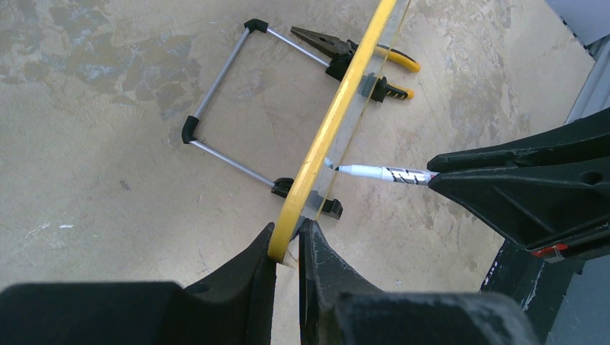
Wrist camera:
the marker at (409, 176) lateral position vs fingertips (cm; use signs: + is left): -7.5
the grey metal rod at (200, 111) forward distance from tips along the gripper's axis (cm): 16.6
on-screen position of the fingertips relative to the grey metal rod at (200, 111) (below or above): below
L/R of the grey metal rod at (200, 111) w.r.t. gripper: left
